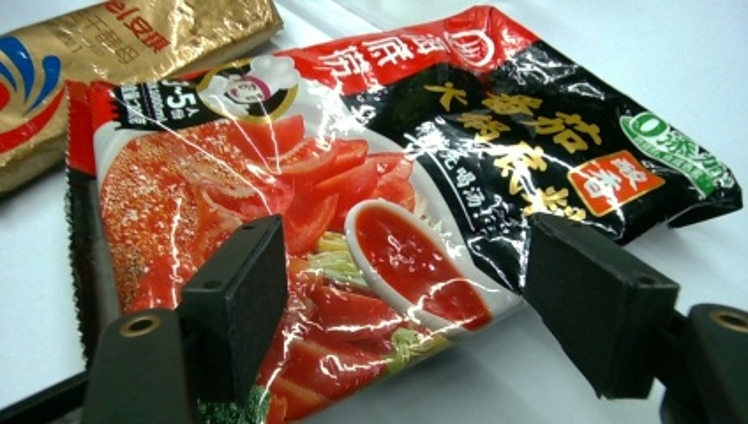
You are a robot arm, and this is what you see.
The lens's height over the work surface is 0.125 metres.
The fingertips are 0.031 metres off the work surface.
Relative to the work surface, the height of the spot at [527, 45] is 0.031 metres.
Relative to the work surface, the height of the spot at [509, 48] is 0.029 metres.
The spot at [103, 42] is 0.026 metres above the work surface.
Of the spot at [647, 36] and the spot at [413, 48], the spot at [647, 36] is lower.
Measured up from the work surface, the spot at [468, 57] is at 0.026 metres.
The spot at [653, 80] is 0.000 metres above the work surface.
